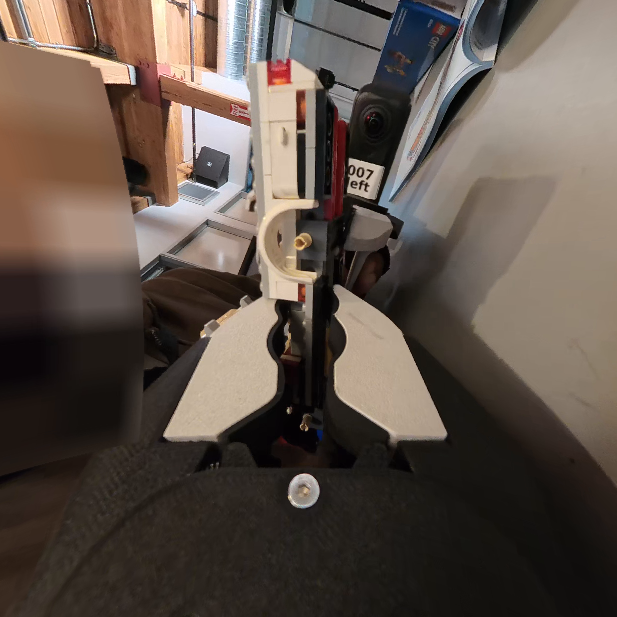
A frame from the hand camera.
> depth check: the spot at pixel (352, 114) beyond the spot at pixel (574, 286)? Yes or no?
yes
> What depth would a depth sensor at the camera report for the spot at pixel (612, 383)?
68 mm
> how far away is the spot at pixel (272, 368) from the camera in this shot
81 mm
